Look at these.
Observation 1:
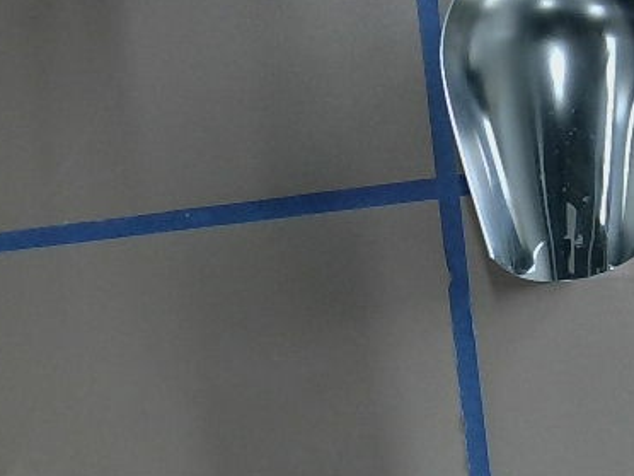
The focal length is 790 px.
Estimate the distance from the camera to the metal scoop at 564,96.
0.324 meters
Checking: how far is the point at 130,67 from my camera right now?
0.401 meters
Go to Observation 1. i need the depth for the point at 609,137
0.323 meters
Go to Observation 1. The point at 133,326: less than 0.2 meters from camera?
no
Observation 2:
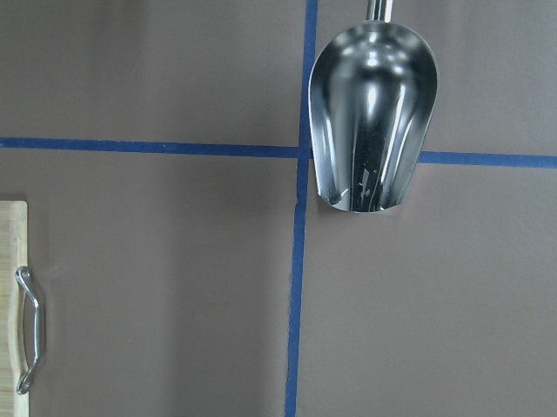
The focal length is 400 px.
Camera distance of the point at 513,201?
0.337 meters
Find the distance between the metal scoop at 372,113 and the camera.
0.311 meters
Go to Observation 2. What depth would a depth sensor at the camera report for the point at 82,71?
0.373 meters
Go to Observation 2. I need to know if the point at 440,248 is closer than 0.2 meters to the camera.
no
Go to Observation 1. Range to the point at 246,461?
0.378 meters
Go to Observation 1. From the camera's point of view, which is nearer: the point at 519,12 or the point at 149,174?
the point at 519,12
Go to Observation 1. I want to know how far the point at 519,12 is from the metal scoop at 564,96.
0.040 meters
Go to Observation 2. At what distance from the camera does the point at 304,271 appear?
0.356 meters
